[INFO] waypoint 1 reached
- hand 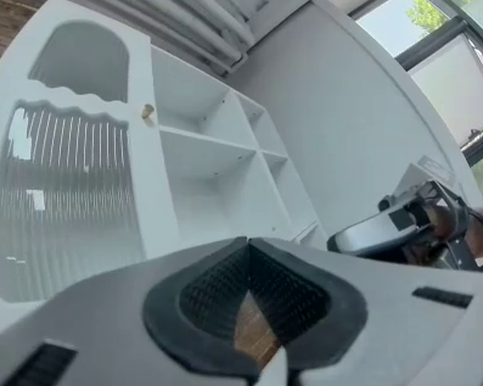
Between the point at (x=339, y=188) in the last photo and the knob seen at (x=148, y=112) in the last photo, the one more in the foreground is the knob seen at (x=148, y=112) in the last photo.
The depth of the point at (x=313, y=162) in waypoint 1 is 110 centimetres.
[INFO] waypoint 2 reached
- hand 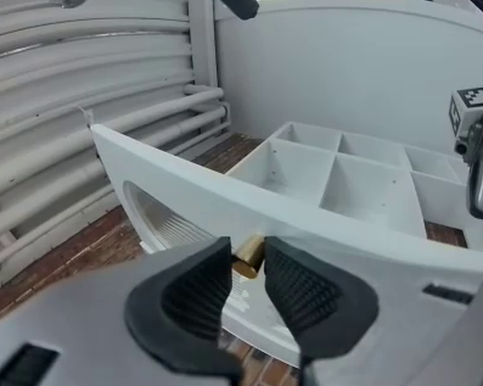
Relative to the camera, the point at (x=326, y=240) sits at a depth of 9 centimetres.
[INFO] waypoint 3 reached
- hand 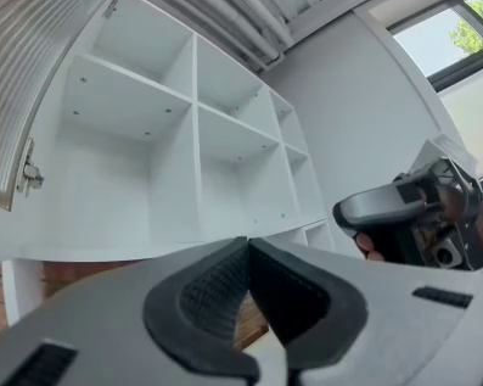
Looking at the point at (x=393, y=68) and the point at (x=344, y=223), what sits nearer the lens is the point at (x=344, y=223).
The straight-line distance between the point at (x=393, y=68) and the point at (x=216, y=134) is 125 centimetres.
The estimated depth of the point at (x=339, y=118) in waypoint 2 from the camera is 111 centimetres.
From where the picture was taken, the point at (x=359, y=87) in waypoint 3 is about 96 centimetres away.
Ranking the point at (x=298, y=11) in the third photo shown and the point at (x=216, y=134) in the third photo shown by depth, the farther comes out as the point at (x=298, y=11) in the third photo shown.
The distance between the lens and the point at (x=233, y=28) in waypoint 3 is 94 centimetres.
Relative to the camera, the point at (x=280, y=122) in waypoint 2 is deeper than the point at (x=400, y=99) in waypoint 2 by 57 centimetres.
